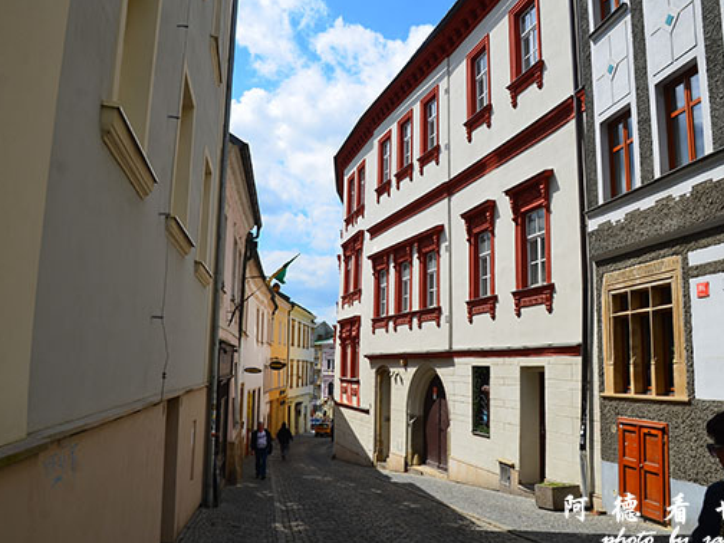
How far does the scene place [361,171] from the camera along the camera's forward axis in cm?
2953

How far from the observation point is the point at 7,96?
9.53 feet

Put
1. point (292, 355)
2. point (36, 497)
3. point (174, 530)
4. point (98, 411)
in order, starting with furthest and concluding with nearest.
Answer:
1. point (292, 355)
2. point (174, 530)
3. point (98, 411)
4. point (36, 497)

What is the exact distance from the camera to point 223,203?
44.6 ft

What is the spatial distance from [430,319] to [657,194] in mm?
10329

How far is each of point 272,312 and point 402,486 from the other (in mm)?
23947

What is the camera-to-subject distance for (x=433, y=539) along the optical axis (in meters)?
10.4

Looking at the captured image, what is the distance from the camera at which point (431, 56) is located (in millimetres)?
21341

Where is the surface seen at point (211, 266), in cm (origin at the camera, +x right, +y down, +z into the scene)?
(-292, -10, 1345)

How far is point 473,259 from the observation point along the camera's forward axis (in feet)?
59.1

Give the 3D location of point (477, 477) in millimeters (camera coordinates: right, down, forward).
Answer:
(2857, 5092, 17127)

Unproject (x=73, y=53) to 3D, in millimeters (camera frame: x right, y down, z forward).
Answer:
(-1599, -1208, 3825)

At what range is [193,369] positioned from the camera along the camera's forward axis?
37.1 ft

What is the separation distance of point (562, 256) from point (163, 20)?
31.6 feet

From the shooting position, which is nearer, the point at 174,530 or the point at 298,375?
the point at 174,530

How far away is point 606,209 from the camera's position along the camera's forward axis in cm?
1234

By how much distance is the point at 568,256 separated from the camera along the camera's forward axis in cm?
1363

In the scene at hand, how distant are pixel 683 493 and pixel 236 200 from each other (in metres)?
13.0

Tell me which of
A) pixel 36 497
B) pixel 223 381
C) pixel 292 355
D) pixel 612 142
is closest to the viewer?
pixel 36 497

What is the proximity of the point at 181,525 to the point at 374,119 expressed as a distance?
19.5 metres

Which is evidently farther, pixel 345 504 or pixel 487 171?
pixel 487 171

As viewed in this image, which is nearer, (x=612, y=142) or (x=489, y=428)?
(x=612, y=142)

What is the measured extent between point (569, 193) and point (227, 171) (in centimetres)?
729
